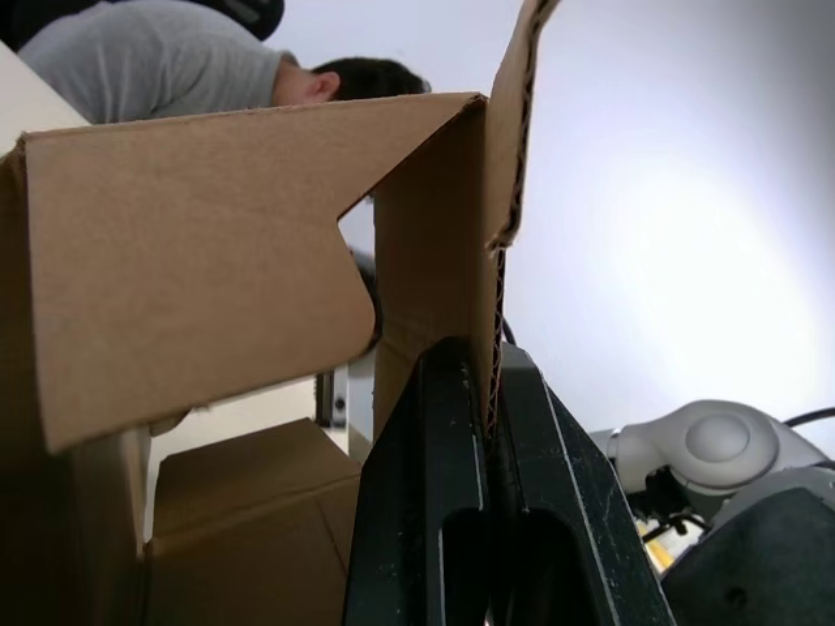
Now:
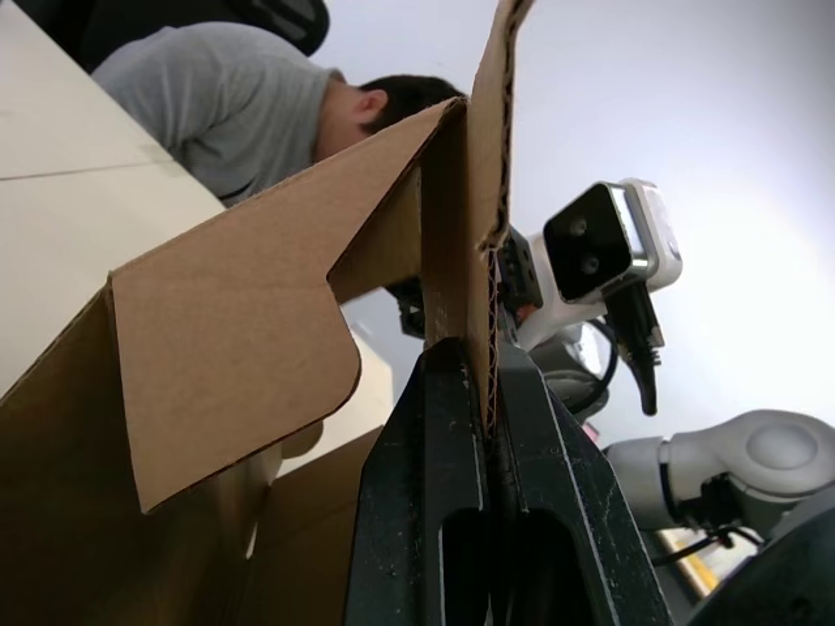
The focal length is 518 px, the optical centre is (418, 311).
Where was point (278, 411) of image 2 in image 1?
moved
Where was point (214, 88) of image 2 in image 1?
[156, 68]
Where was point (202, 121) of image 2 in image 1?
[145, 104]
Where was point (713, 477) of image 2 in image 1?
[657, 470]
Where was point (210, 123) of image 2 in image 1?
[153, 106]
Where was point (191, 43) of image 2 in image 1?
[129, 20]
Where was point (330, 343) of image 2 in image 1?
moved
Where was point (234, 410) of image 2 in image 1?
moved
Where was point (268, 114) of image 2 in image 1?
[215, 97]
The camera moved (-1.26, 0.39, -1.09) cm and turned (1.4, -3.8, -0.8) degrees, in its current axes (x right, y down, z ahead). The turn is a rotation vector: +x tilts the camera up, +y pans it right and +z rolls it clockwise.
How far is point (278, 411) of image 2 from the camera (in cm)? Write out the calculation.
Match in image 1: it moved, so can't triangulate
Depth by eye ≈ 7.0 cm
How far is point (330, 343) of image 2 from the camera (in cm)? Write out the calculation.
Match in image 1: it moved, so can't triangulate
Depth by eye ≈ 7.1 cm
